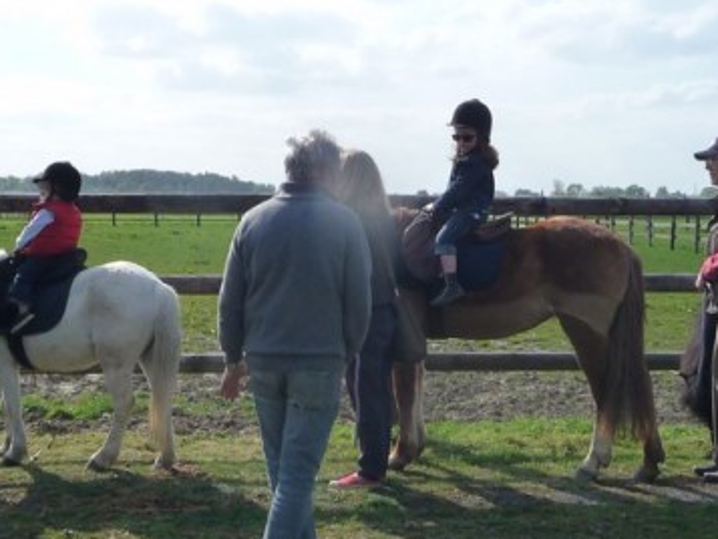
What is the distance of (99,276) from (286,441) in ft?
10.7

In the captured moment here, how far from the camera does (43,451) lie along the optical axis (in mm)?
9035

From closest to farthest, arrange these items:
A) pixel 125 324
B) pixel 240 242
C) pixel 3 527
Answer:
pixel 240 242
pixel 3 527
pixel 125 324

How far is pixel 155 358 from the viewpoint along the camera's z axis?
846 cm

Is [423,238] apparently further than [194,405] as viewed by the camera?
No

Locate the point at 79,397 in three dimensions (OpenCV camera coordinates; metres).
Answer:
(-2.48, 1.13, 11.70)

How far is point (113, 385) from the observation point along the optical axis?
333 inches

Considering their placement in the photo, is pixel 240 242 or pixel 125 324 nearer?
pixel 240 242

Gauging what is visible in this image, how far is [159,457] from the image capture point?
27.6ft

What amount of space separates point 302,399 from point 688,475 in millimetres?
3990

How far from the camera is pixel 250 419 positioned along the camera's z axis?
10.8 metres

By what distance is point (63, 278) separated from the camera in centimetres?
837

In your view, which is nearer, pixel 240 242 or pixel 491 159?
pixel 240 242

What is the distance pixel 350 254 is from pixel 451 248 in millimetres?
2542

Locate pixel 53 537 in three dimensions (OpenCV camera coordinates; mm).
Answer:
(-1568, 1377, 6761)

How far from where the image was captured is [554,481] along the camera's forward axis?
8.38 m

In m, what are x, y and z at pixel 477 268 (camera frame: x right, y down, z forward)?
(0.72, 0.00, 8.18)

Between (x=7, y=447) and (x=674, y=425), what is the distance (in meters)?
5.57

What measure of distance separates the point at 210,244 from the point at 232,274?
2652 centimetres

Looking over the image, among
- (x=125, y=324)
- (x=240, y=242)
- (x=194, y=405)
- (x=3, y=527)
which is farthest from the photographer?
(x=194, y=405)

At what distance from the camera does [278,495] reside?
548 centimetres

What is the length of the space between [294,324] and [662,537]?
2.69 m

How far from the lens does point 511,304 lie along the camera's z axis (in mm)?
8410
